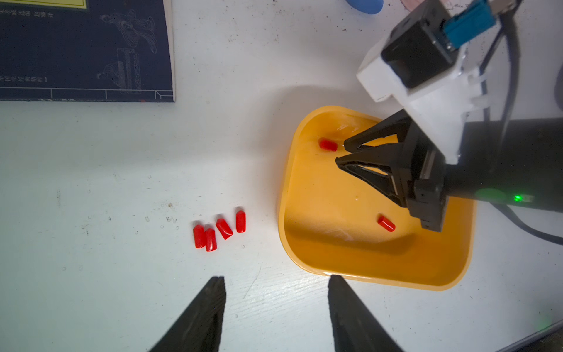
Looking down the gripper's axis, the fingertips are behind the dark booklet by 17.8 centimetres.
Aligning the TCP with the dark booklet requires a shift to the left.
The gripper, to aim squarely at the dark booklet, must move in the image up.
